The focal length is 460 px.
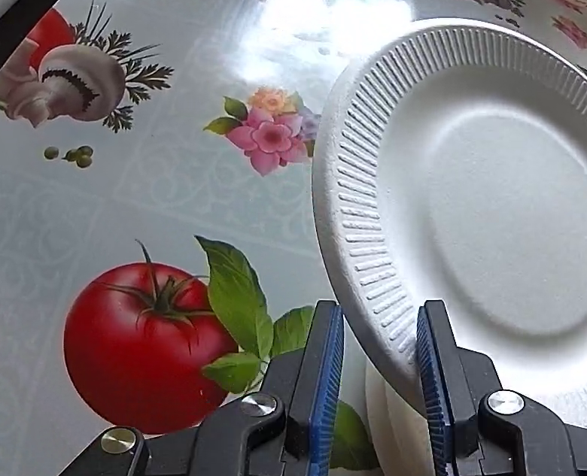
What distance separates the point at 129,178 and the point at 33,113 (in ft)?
0.224

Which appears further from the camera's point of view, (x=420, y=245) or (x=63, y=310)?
(x=63, y=310)

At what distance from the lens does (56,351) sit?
0.521ft

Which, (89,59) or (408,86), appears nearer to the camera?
(408,86)

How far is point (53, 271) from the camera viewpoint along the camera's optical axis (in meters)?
0.173

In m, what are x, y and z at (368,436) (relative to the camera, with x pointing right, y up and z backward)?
(0.026, -0.078, -0.167)

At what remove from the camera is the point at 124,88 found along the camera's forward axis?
0.221 metres

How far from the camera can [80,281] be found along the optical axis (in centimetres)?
17.4

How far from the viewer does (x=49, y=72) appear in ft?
0.695

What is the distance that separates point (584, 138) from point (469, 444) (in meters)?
0.162

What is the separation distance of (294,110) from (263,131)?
0.024 meters

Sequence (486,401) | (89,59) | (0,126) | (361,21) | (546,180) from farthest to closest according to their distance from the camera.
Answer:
(361,21), (89,59), (0,126), (546,180), (486,401)

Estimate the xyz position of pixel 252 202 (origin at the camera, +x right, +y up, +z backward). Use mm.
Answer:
(-18, 16, -207)

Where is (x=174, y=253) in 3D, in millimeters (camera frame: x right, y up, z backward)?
(-49, -7, -188)

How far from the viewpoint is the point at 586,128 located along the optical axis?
0.171 m

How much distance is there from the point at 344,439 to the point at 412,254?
0.259 ft

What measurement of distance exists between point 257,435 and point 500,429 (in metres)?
0.042

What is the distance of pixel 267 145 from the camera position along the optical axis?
0.728ft

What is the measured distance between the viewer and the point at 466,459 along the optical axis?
0.223ft

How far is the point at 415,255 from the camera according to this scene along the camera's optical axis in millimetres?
140

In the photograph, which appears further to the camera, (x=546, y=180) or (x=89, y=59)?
(x=89, y=59)

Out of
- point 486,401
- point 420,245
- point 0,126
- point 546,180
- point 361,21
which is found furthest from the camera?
point 361,21
